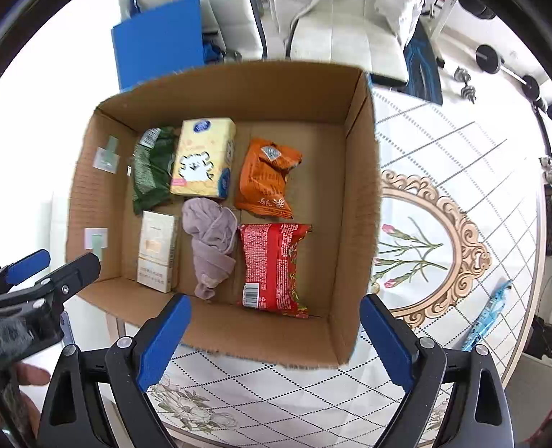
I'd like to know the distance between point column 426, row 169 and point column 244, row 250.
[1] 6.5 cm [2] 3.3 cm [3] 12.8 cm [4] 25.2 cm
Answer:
4
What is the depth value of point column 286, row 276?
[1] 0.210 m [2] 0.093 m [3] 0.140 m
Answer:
1
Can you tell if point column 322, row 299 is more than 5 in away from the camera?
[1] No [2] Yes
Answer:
2
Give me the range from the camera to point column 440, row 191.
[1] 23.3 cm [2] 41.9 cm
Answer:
1
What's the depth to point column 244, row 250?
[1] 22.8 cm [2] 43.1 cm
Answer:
1
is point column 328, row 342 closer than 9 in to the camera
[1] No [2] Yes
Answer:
2
